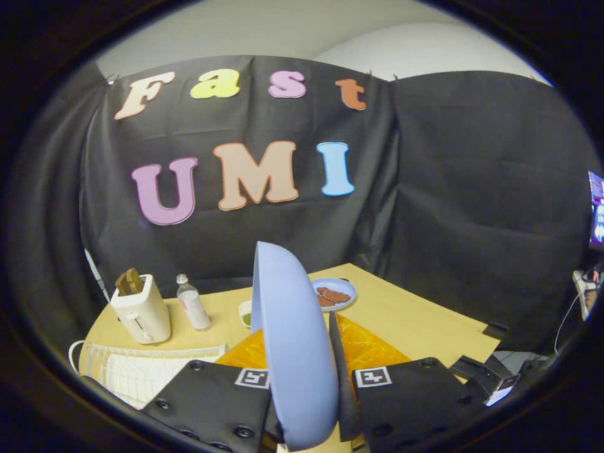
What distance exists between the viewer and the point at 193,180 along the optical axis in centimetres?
74.3

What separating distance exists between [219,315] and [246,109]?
935 millimetres

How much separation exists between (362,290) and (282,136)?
806 millimetres

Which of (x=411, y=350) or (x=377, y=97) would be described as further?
(x=377, y=97)

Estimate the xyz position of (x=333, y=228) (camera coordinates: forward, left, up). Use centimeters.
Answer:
(100.3, -15.6, -1.2)

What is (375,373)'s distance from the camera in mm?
57

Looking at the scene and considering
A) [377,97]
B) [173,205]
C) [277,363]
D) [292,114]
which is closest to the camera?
[277,363]

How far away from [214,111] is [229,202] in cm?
48.2

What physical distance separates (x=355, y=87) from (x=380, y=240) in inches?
41.73

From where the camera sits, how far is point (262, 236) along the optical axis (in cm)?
90.5

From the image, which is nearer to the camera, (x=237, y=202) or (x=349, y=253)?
(x=237, y=202)

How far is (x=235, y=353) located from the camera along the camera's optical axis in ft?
0.264

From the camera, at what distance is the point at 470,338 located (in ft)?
1.008

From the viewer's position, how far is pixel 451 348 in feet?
1.002

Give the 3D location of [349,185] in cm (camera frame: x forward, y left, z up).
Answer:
(101.1, -23.9, 24.3)

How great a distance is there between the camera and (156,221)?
707 millimetres

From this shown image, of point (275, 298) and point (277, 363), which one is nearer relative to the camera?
point (277, 363)

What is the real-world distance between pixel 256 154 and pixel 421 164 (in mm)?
846

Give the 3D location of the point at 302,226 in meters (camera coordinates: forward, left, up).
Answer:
(0.965, -0.001, 0.002)

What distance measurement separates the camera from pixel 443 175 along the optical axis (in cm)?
83.3

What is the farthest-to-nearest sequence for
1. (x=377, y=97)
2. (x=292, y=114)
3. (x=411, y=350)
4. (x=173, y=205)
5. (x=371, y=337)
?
(x=377, y=97) > (x=292, y=114) > (x=173, y=205) > (x=411, y=350) > (x=371, y=337)

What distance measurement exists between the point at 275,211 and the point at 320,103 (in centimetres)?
67.7

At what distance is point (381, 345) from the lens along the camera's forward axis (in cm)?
8.2
